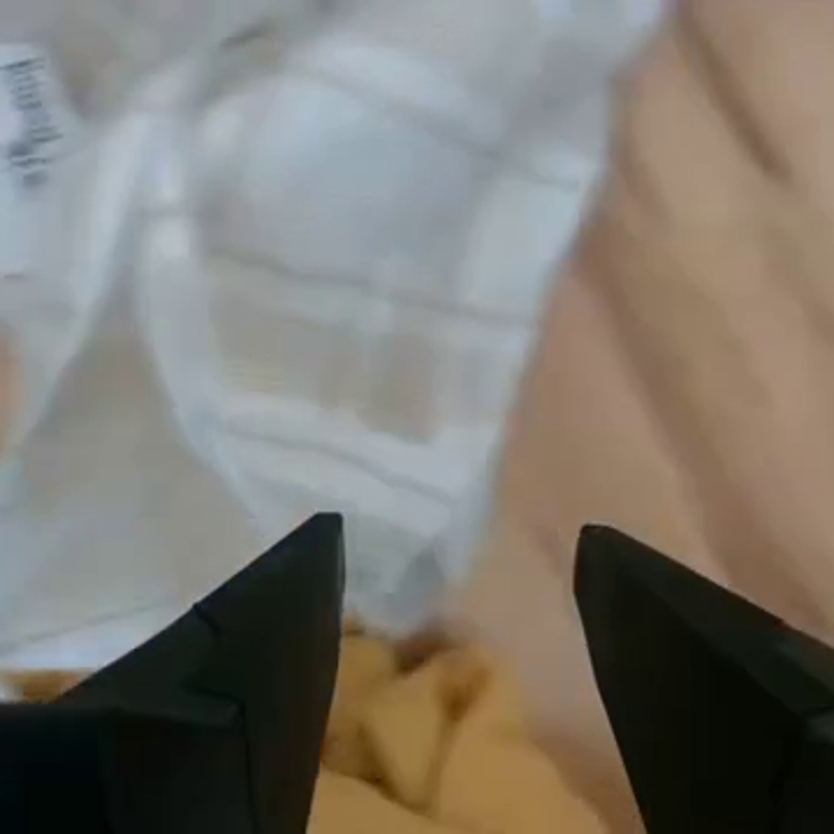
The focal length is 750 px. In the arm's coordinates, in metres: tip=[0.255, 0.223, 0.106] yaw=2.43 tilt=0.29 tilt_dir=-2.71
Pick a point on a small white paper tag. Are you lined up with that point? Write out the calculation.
Small white paper tag: pixel (5, 133)
Spot straight below the gripper: (384, 448)
Gap right in the image ≈ -0.100 m
Gap up in the image ≈ 0.085 m
Image right, in the arm's axes = (cos(yaw), sin(yaw)) = (cos(2.43), sin(2.43)) = (-0.757, 0.653)
Image up, in the arm's axes = (-sin(yaw), cos(yaw)) = (-0.653, -0.757)
Move = gap right · image right + gap up · image up = -0.100 · (-0.757, 0.653) + 0.085 · (-0.653, -0.757) = (0.020, -0.130) m
New position = tip + move = (0.255, 0.223) + (0.020, -0.130) = (0.275, 0.093) m
Distance to move = √(0.020² + (-0.130)²) = 0.132 m
Lined up (within 0.02 m)? 0.132 ≥ 0.02, so no
